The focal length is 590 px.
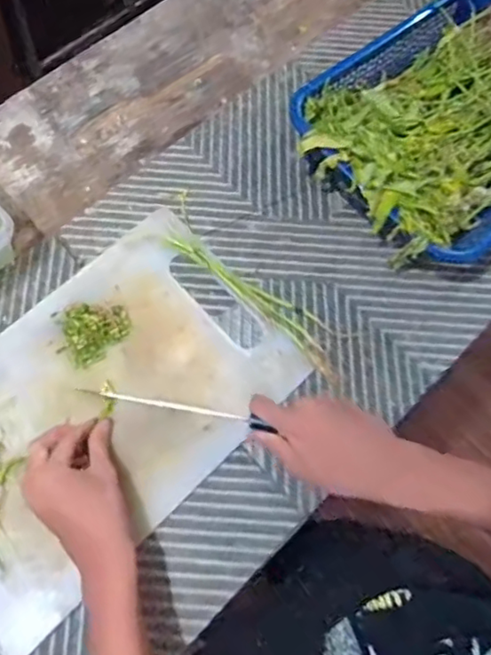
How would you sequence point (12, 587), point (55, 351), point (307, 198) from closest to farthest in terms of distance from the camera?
point (12, 587)
point (55, 351)
point (307, 198)

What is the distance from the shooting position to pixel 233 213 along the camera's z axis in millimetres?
697

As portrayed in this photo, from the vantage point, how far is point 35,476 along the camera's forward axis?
536 mm

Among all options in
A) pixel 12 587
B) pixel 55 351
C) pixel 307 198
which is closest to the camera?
pixel 12 587

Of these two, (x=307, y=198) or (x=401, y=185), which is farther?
(x=307, y=198)

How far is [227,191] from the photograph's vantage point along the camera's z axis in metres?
0.704

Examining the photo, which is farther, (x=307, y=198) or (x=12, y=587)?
(x=307, y=198)

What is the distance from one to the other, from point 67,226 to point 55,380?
17.9cm

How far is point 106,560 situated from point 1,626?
0.463 ft

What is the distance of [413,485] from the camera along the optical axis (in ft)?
1.739

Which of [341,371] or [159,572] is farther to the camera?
[341,371]

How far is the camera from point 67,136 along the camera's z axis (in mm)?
696

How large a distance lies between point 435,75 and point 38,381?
59.3 centimetres

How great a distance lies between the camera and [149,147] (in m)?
0.711

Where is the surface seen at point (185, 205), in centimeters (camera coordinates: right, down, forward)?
(-7.2, -14.6, 68.9)

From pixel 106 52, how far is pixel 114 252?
295 mm

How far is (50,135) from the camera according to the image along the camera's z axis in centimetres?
69.3

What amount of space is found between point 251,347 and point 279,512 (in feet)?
0.525

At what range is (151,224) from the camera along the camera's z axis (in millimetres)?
676

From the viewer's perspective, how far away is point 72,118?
704 millimetres

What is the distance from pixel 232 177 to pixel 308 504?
364 mm

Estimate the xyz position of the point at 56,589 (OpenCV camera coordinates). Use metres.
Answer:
(-0.177, 0.237, 0.577)

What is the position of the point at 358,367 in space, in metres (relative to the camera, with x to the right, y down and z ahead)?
(0.115, 0.038, 0.672)
